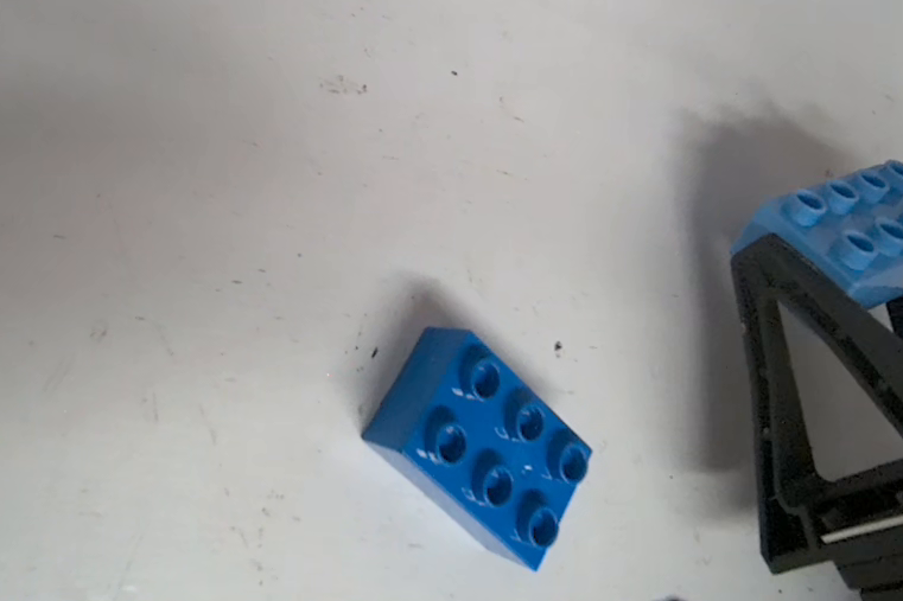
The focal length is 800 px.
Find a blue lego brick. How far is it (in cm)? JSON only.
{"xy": [479, 443], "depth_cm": 18.5}
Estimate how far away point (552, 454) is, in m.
0.19
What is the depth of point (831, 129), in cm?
28.8
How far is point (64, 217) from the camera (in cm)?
16.7
